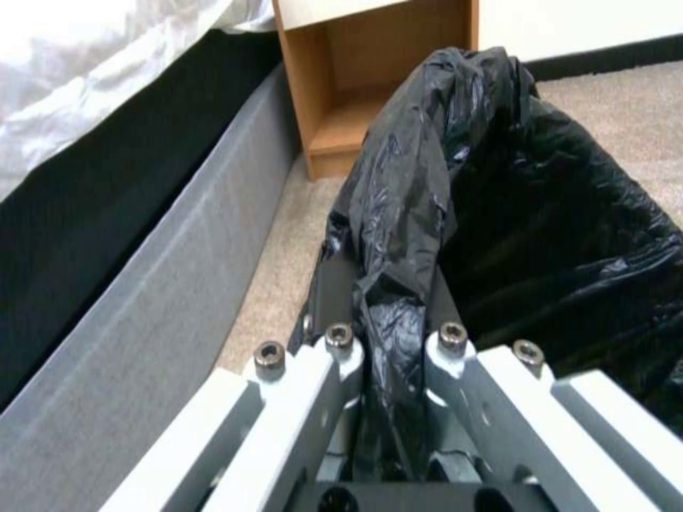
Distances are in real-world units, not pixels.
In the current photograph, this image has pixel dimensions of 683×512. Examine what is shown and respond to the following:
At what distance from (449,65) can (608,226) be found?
0.393ft

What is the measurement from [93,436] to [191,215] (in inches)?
10.03

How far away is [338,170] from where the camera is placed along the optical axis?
0.86 metres

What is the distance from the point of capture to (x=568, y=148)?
0.17m

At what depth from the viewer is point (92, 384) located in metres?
0.39

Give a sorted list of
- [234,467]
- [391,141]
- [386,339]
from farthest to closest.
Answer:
[391,141], [386,339], [234,467]

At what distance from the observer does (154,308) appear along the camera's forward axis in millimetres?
463

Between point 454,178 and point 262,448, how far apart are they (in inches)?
4.23

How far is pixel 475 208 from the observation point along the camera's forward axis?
17.2cm

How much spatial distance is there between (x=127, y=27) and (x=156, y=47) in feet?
0.16

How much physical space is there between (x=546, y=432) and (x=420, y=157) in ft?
0.24

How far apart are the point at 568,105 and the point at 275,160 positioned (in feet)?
2.38

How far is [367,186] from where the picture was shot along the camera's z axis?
0.395ft

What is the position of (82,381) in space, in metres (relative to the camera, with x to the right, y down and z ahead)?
(-0.284, 0.104, 0.375)

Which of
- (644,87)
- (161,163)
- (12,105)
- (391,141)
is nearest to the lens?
(391,141)

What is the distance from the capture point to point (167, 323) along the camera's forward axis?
48.2cm

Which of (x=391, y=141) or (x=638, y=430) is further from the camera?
(x=391, y=141)

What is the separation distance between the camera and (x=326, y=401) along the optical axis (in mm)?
81

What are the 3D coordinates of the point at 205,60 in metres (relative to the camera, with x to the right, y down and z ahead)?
(-0.247, -0.266, 0.626)

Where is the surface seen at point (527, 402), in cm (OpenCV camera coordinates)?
(3.7, 2.2, 6.8)

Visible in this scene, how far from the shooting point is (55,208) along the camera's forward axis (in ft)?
1.24

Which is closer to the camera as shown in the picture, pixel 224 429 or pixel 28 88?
pixel 224 429

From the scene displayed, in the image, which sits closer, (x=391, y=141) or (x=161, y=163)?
(x=391, y=141)
